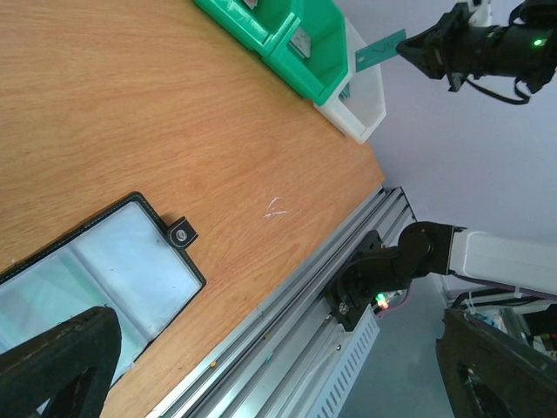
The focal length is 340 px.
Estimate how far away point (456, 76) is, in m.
0.469
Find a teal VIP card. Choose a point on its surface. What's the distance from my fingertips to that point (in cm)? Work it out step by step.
Where the fingertips would meet: pixel (278, 327), depth ≈ 9.5 cm
Teal VIP card: pixel (379, 51), depth ≈ 54.4 cm
Ahead = object depth - fingertip depth = 54.4 - 9.5 = 44.9 cm
Right of the fingertips ≈ 16.7 cm
Down from the fingertips ≈ -28.2 cm
Total distance = √(ahead² + right² + down²) = √(44.9² + 16.7² + (-28.2)²) = 55.6 cm
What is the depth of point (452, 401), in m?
0.085
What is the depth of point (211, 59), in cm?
41.6
